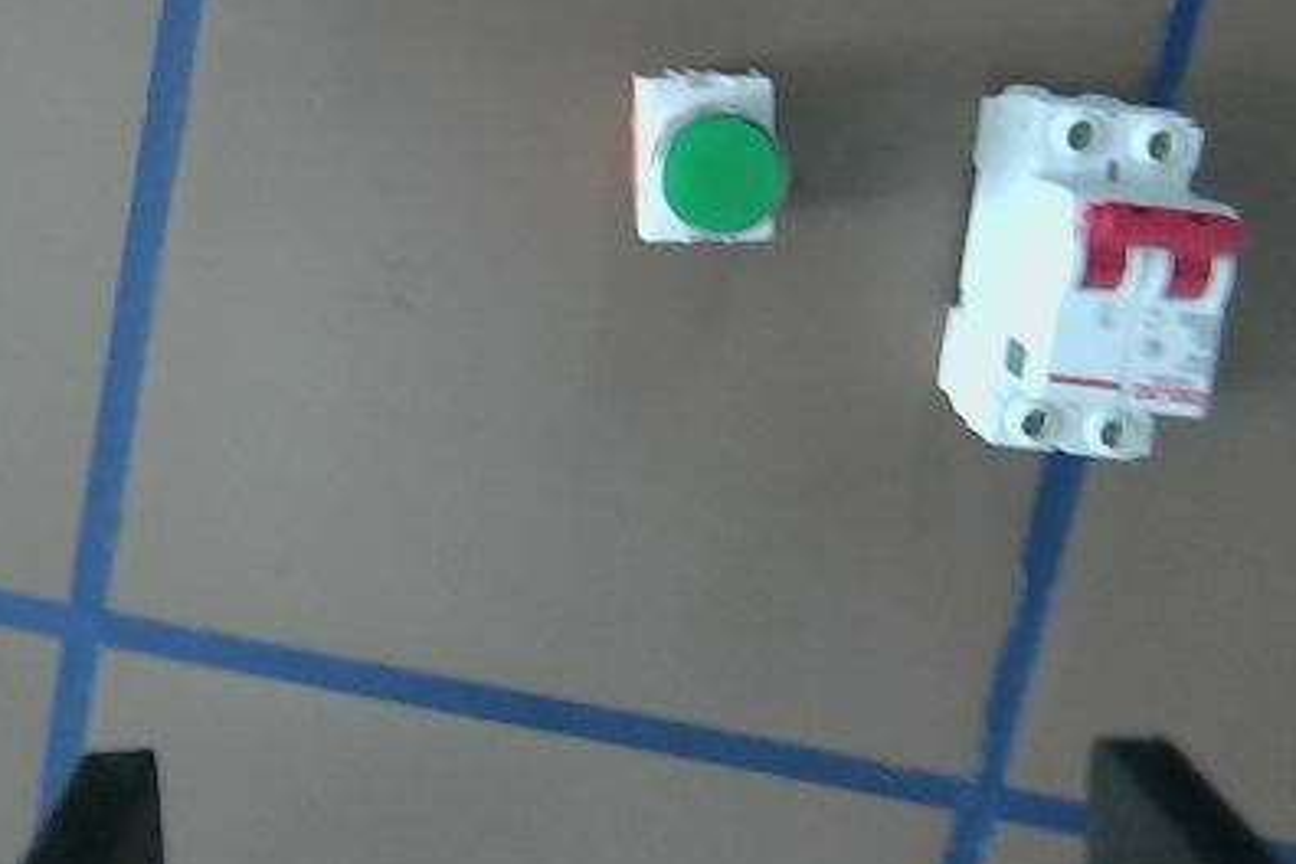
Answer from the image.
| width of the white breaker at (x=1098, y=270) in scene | 6.1 centimetres |
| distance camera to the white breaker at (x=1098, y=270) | 34.7 centimetres |
